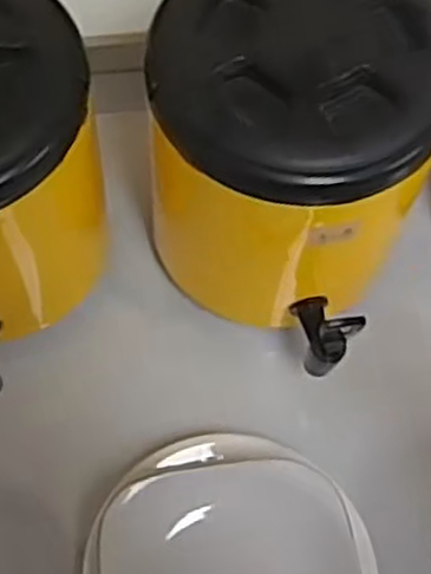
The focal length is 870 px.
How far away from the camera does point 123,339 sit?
824 millimetres

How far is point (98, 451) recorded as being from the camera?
0.815 meters

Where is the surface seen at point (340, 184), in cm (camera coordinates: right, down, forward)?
(8.4, -6.9, 59.7)

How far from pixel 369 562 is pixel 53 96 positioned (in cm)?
42.6

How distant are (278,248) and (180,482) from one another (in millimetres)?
256

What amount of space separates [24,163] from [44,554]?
1.247 feet

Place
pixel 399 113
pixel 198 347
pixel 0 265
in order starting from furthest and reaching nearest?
pixel 198 347 > pixel 0 265 > pixel 399 113

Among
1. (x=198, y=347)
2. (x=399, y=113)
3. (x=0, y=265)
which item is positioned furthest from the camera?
(x=198, y=347)

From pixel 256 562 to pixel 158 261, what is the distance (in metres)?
0.290

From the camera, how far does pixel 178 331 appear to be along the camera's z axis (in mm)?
835

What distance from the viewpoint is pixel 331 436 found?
0.835 metres

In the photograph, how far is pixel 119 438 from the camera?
2.694ft

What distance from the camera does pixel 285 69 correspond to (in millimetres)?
597

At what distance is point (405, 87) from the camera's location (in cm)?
59.3

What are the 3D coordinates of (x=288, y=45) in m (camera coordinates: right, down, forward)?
(0.049, -0.166, 0.601)

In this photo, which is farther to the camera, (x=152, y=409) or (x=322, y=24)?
(x=152, y=409)

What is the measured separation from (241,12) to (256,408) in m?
0.390

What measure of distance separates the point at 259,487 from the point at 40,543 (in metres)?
0.220

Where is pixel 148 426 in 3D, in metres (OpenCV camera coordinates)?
(-0.066, 0.135, 0.835)

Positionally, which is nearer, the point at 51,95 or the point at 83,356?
the point at 51,95

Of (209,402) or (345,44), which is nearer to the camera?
(345,44)

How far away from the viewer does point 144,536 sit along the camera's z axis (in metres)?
0.677

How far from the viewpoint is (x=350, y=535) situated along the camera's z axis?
0.676 m
